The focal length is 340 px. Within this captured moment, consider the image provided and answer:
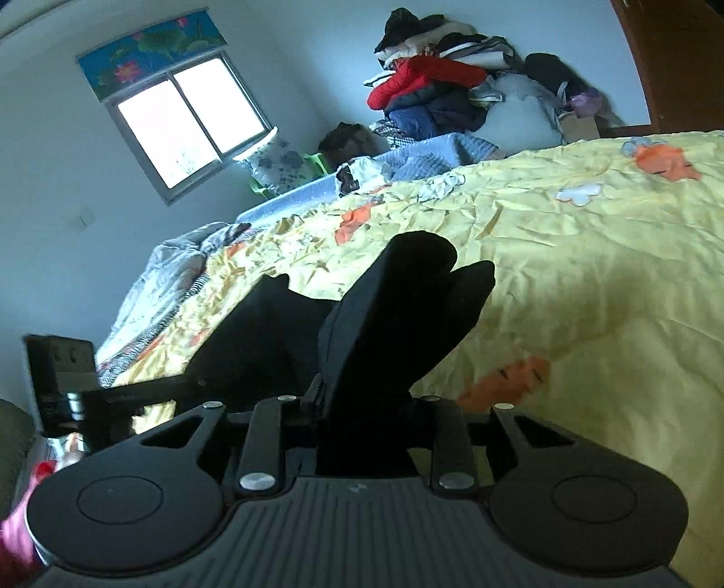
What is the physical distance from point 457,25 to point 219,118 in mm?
1876

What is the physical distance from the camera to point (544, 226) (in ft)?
1.072

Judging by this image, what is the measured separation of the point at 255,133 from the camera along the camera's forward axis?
241.0 cm

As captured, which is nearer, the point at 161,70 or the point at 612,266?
the point at 612,266

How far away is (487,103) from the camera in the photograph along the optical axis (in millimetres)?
1500

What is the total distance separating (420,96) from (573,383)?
171.8 centimetres

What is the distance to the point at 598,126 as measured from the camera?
1395 millimetres

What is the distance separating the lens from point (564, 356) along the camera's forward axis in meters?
0.206

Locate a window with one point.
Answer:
(190, 118)

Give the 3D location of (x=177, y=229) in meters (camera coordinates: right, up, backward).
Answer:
(-1.254, 0.524, -2.052)

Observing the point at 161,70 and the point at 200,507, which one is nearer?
the point at 200,507

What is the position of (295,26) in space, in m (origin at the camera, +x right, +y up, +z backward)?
(-0.553, 2.380, -2.127)

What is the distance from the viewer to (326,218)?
0.765 meters

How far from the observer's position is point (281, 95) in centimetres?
248.8

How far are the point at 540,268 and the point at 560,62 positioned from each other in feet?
6.807

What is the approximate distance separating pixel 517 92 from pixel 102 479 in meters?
1.999

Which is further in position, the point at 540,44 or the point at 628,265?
the point at 540,44

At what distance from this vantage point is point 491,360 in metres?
0.243

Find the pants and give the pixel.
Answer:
(267, 334)
